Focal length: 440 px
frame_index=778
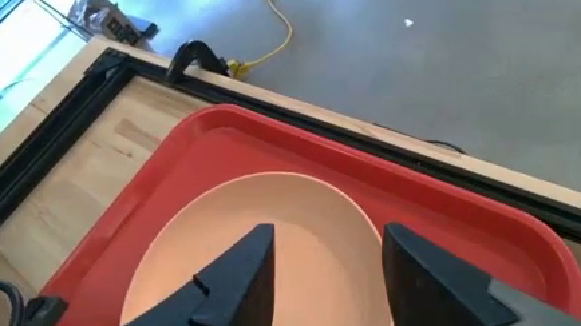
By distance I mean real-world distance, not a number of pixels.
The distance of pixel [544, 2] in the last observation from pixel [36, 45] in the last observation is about 9 ft.
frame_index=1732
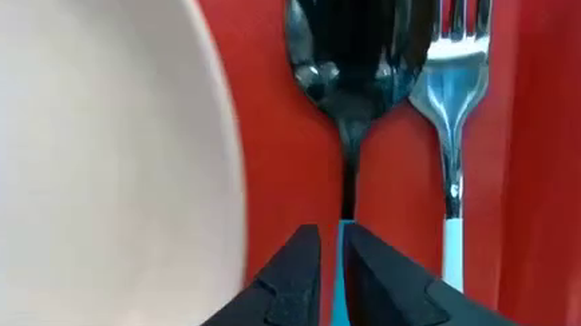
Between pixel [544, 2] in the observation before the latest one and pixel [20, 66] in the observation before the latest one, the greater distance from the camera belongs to pixel [20, 66] in the observation before the latest one.
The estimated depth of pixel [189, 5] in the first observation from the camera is 8 ft.
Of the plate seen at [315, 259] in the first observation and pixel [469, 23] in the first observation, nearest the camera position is the plate seen at [315, 259] in the first observation.
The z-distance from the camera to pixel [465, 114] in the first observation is 5 ft.
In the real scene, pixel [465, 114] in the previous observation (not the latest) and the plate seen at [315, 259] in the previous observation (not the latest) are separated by 4 ft, point to point.
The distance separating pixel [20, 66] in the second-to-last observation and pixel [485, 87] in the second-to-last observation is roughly 9 ft.
